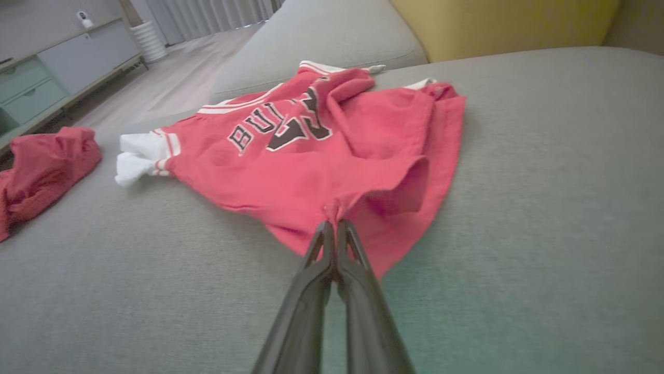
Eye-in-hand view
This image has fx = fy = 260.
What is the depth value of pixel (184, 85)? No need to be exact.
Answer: About 191 centimetres
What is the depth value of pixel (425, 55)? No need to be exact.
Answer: About 59 centimetres
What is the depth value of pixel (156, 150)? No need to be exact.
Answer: About 32 centimetres
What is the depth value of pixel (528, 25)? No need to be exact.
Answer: About 44 centimetres
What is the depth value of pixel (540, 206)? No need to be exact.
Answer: About 18 centimetres
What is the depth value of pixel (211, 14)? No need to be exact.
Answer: About 313 centimetres
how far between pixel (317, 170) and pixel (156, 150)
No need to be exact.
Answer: About 26 centimetres
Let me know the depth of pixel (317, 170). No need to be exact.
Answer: About 18 centimetres
